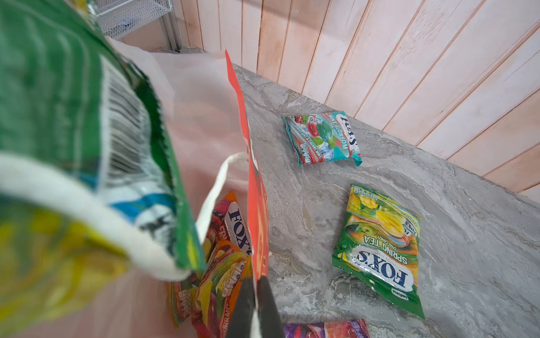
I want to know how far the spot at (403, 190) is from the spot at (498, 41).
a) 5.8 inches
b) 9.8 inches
b
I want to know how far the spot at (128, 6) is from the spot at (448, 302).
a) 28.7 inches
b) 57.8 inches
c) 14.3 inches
a
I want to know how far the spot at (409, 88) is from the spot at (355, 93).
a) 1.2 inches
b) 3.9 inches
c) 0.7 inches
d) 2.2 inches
b
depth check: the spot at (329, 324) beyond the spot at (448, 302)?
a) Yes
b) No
b
